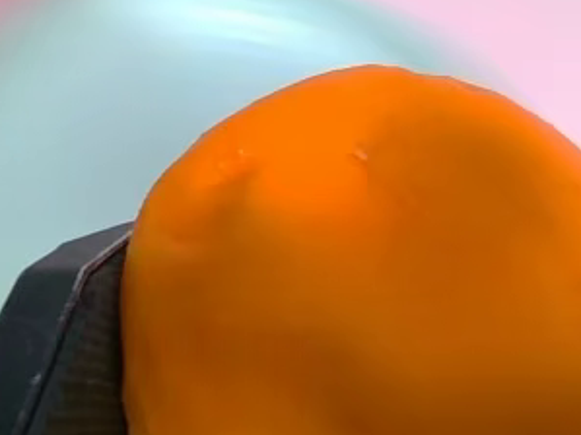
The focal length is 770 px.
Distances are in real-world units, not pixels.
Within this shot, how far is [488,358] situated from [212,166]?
0.112 ft

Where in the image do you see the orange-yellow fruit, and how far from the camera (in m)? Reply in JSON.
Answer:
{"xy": [393, 350], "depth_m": 0.070}

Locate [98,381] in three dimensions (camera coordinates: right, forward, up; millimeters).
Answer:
(-19, 75, -16)

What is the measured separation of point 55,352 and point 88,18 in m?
0.24

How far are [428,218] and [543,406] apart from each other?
0.02 meters

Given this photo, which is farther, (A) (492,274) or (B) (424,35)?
(B) (424,35)

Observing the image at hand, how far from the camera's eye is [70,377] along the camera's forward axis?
6.9 cm

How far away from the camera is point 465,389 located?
0.229ft

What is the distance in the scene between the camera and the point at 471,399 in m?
0.07

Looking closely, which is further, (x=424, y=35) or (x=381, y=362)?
(x=424, y=35)

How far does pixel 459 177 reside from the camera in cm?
7.7

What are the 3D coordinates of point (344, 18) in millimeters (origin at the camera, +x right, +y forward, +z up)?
(22, 301, 79)

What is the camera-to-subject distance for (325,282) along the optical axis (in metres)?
0.07

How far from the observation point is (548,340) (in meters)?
0.07

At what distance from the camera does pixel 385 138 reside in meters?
0.08

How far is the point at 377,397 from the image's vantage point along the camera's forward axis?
0.07 metres

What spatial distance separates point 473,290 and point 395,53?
23.3 centimetres
